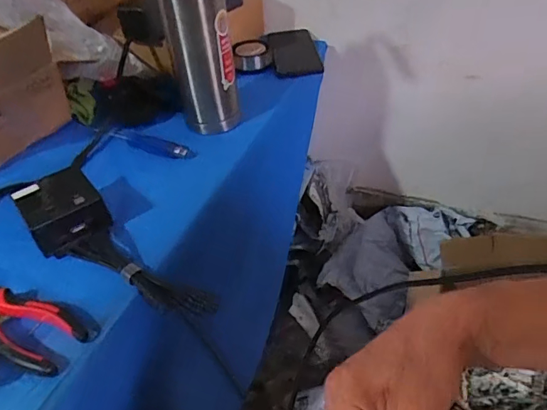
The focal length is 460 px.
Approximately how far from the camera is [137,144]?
62.4 centimetres

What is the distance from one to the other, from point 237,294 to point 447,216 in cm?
51.2

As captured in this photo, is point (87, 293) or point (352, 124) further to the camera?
point (352, 124)

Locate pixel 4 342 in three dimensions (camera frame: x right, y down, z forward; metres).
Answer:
(-0.221, 0.114, 0.394)

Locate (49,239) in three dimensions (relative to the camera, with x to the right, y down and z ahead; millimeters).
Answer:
(-223, 35, 475)

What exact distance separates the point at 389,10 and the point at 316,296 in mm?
646

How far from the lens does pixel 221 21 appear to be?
0.553 metres

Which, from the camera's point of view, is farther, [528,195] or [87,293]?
[528,195]

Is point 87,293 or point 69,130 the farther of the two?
point 69,130

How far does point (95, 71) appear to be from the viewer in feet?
2.281

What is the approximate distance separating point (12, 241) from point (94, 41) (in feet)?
1.059

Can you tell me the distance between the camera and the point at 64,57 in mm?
693

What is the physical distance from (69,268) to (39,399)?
0.146 meters

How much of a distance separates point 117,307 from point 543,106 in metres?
0.803

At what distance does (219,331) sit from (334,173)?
1.569 feet

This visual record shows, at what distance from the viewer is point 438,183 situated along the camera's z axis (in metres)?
1.004

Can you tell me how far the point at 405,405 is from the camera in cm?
25.8

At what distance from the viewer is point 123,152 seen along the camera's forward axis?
617 mm

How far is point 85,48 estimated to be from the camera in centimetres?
68.0

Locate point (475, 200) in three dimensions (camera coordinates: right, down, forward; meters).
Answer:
(0.454, -0.009, 1.020)

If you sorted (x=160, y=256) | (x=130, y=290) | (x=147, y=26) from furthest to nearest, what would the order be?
1. (x=147, y=26)
2. (x=160, y=256)
3. (x=130, y=290)

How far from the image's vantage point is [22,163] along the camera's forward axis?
2.092 ft

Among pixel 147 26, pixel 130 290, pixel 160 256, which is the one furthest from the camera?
pixel 147 26
